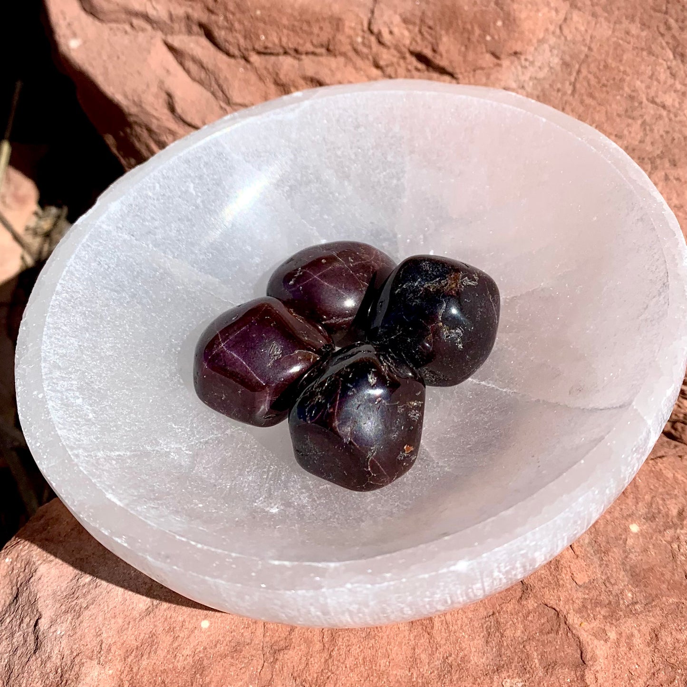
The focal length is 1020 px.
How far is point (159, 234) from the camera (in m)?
0.22
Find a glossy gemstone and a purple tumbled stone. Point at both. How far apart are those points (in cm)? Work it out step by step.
Glossy gemstone: at (359, 419), depth ≈ 18.1 cm
Purple tumbled stone: at (256, 360), depth ≈ 19.5 cm
Difference across the image ≈ 2.2 cm
Depth difference = 19.5 - 18.1 = 1.4 cm
Straight-line distance = √(difference across the image² + depth difference²) = √(2.2² + 1.4²) = 2.6 cm
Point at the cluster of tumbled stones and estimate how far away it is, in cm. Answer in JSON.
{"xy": [369, 361], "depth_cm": 18.6}
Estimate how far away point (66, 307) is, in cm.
20.0
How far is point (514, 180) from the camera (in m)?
0.21
